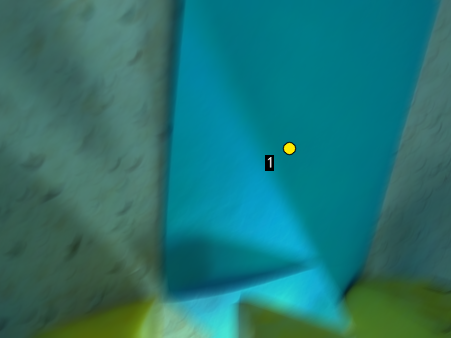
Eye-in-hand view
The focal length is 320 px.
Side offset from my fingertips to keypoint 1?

Right by 3.0 centimetres.

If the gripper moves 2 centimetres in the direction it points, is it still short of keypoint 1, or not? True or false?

True.

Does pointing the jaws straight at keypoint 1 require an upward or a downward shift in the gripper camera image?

Up.

